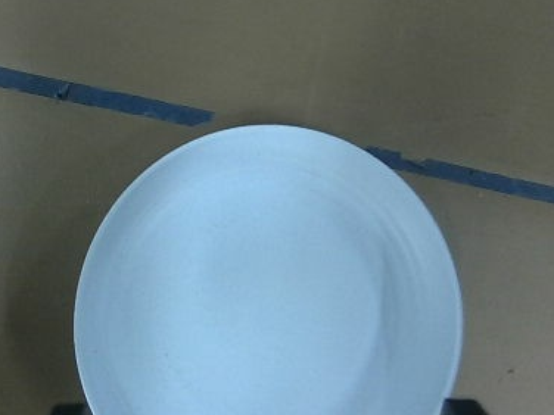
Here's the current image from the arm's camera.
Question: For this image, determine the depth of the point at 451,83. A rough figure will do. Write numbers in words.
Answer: forty-one centimetres

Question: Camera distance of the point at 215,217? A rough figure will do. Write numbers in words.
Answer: thirty-seven centimetres

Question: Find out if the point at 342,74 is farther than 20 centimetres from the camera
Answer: yes

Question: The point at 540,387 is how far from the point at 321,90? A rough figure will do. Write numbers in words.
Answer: twenty-three centimetres

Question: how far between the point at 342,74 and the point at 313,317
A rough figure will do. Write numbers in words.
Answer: fourteen centimetres

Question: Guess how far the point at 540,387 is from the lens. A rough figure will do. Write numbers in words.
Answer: forty-four centimetres

